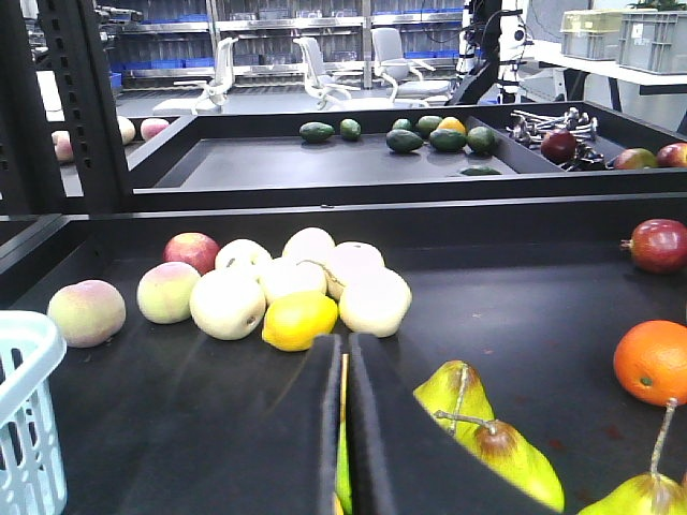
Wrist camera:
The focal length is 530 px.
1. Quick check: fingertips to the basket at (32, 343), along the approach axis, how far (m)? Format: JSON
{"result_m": 0.231}
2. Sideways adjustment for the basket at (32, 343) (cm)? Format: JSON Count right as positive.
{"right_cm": -21.7}
